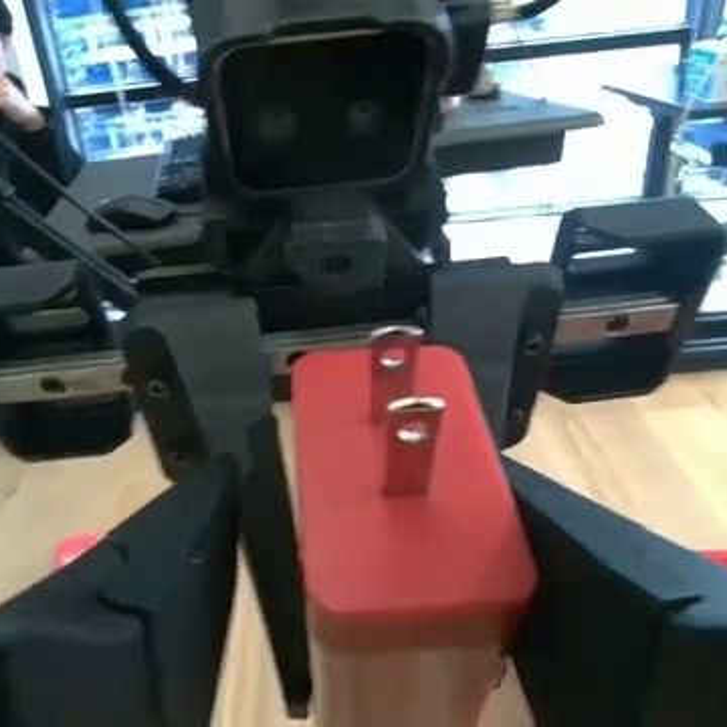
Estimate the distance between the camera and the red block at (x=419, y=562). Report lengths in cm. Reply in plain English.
7.9 centimeters from the camera.
